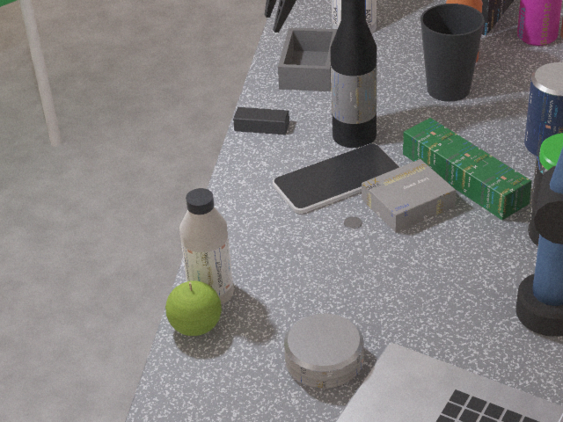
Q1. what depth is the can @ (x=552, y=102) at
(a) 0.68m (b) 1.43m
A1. b

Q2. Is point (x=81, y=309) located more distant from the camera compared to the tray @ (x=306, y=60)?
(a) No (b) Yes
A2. b

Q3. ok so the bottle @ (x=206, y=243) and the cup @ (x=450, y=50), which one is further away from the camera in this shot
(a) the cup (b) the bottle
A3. a

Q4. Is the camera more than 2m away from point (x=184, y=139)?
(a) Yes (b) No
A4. a

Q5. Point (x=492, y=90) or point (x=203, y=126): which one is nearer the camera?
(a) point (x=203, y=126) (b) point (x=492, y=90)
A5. b

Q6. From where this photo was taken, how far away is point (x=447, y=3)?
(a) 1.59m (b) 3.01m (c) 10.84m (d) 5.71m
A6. a

